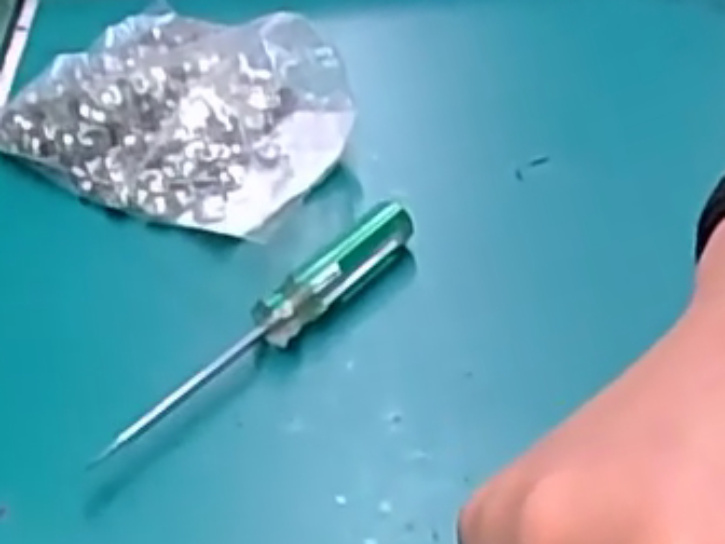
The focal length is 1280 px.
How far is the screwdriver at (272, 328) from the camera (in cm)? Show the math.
Opposite edges: (96, 463), (409, 213)
True size across the view ≈ 10.5 cm
Size in pixels = √((409 − 96)² + (463 − 213)²) = 401 px
Depth = focal length × true size / size in pixels = 1280 × 10.5 / 401 = 33.5 cm
